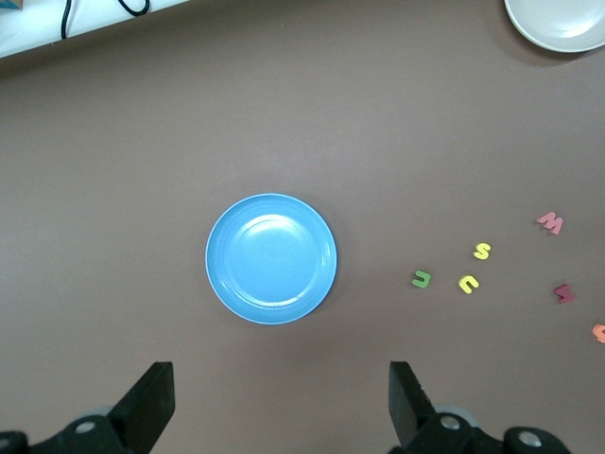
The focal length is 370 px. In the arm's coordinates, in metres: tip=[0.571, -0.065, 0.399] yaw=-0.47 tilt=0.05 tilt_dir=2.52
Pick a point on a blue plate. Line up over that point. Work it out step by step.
Blue plate: pixel (269, 248)
Where the gripper would land: (313, 250)
Gap right in the image ≈ -0.066 m
Gap up in the image ≈ 0.004 m
Image right, in the arm's axes = (cos(yaw), sin(yaw)) = (cos(-0.47), sin(-0.47)) = (0.892, -0.453)
Image up, in the arm's axes = (-sin(yaw), cos(yaw)) = (0.453, 0.892)
Move = gap right · image right + gap up · image up = -0.066 · (0.892, -0.453) + 0.004 · (0.453, 0.892) = (-0.057, 0.033) m
Target = tip + move = (0.571, -0.065) + (-0.057, 0.033) = (0.514, -0.032) m
Distance to move = √((-0.057)² + 0.033²) = 0.066 m
Lined up before the move (within 0.02 m)? 0.066 ≥ 0.02, so no
